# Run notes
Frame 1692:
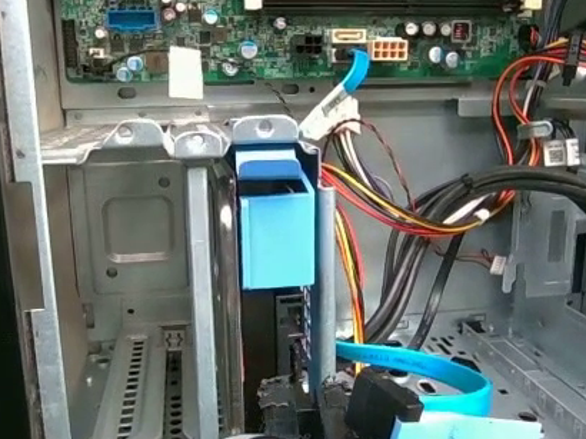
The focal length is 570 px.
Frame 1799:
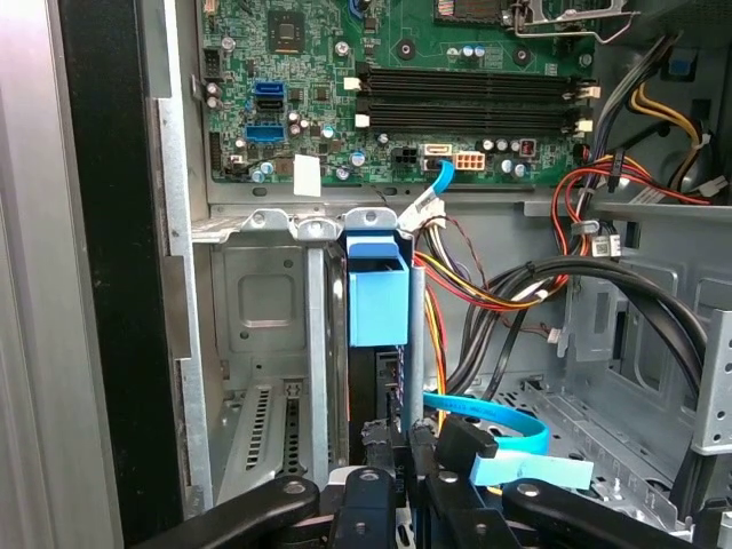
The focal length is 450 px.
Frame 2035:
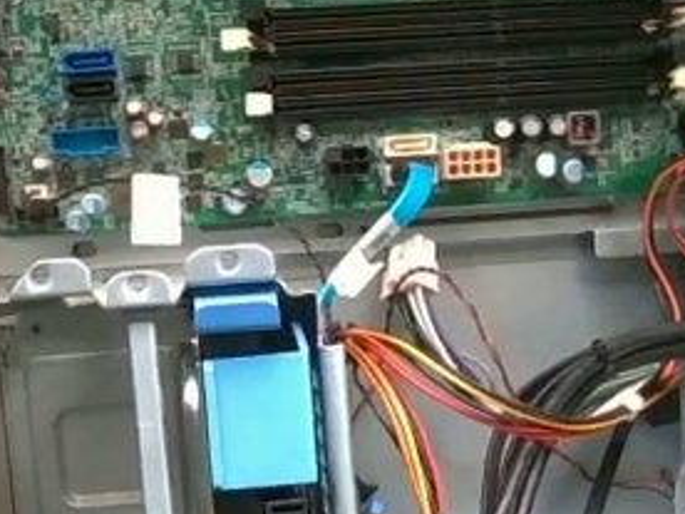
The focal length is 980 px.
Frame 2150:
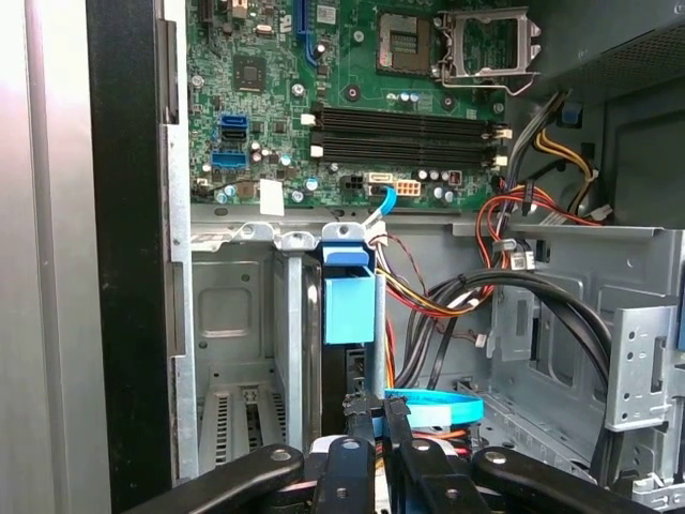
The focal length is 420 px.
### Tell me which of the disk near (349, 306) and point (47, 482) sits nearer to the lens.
The disk near (349, 306)

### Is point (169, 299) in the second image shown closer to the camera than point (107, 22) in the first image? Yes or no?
Yes

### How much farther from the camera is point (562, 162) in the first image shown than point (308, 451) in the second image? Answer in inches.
2.3 in

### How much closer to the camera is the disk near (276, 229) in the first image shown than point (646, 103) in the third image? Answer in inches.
7.6 in

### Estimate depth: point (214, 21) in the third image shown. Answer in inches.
13.2 in

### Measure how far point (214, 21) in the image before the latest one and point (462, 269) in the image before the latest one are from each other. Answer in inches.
4.8 in

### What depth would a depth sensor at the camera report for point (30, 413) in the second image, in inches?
11.9 in

